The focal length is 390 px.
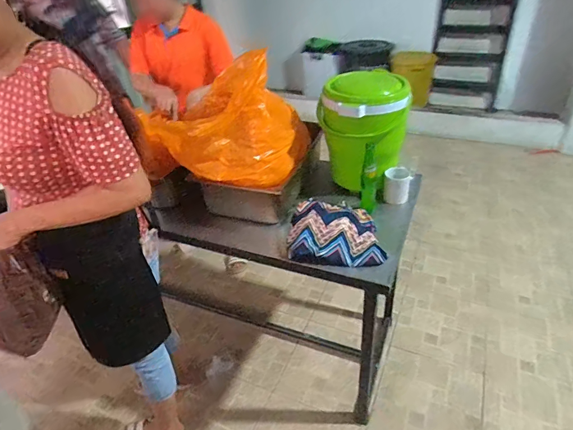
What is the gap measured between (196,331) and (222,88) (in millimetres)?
1073

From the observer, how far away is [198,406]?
1.506 m

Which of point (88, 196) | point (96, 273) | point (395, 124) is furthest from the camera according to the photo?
point (395, 124)

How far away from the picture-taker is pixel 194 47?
1573 mm

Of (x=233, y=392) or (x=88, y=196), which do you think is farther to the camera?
(x=233, y=392)

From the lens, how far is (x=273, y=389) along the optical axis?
62.56 inches

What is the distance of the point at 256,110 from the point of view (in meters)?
1.057

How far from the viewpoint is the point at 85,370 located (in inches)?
64.74

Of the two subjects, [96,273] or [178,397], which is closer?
[96,273]

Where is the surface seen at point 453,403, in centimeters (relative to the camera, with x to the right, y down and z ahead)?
(64.9, 73.1, 147.0)

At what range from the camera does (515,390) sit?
1522mm

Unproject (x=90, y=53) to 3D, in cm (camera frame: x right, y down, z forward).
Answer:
(-95.8, -79.4, 193.6)

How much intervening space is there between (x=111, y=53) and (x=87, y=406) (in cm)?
165.0

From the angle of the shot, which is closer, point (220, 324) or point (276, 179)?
point (276, 179)

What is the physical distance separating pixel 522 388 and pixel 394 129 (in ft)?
3.986

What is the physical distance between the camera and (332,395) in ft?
5.024

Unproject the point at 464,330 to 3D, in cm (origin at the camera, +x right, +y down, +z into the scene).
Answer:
(81.6, 53.1, 173.6)

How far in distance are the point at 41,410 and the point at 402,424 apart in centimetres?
137.3

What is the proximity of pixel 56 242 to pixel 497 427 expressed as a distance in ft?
5.248

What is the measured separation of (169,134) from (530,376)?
1.672 meters

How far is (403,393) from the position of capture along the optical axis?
1.487m

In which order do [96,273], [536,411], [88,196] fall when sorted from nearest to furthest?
[88,196], [96,273], [536,411]

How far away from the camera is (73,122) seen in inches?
29.08
